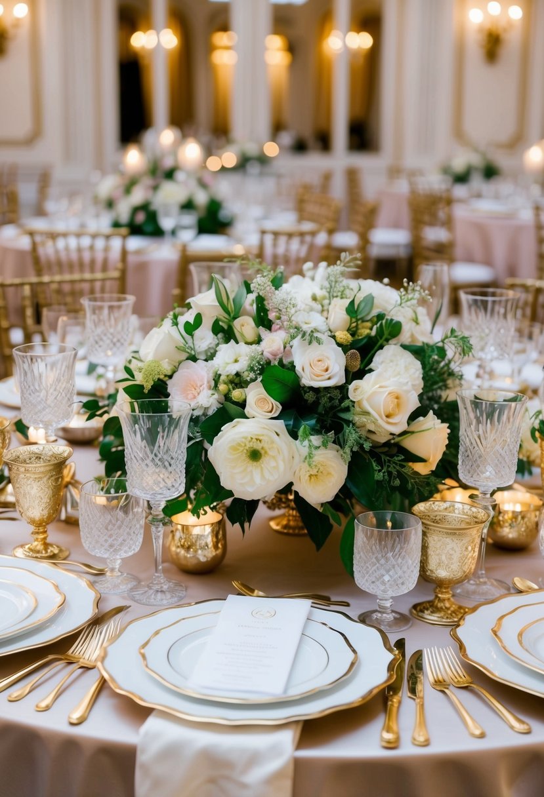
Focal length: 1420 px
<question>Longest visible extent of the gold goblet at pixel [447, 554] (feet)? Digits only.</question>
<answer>0.5</answer>
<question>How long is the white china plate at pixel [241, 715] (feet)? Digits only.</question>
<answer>1.0</answer>
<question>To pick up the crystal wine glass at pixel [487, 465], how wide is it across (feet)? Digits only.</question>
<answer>0.2</answer>
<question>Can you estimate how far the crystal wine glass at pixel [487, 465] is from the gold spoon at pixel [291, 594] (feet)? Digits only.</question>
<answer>0.9</answer>
